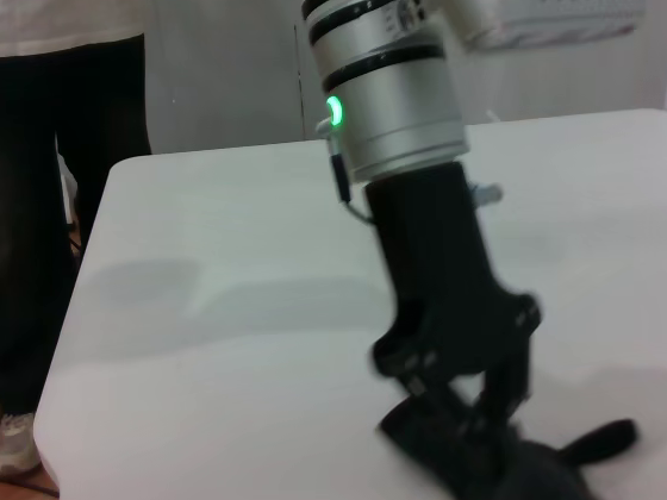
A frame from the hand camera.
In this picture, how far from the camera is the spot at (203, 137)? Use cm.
182.9
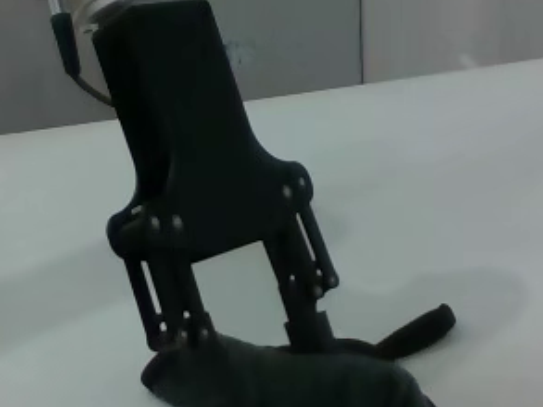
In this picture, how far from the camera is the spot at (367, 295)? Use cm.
53.6
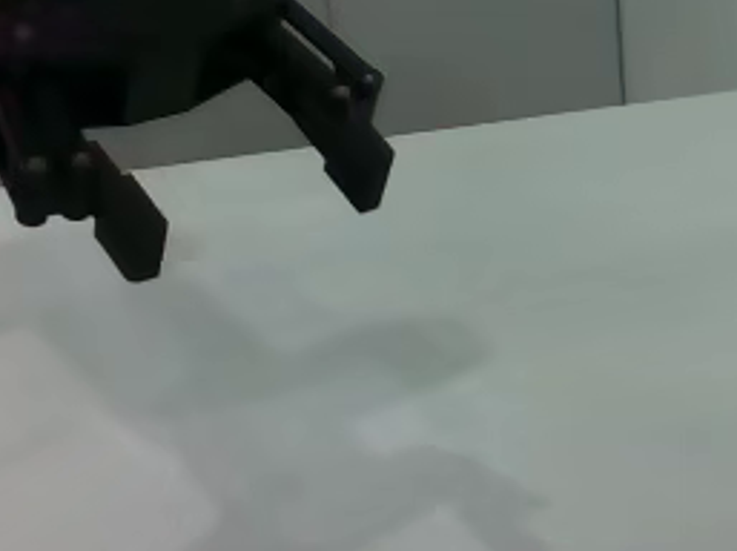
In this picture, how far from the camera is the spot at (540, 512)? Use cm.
50.0
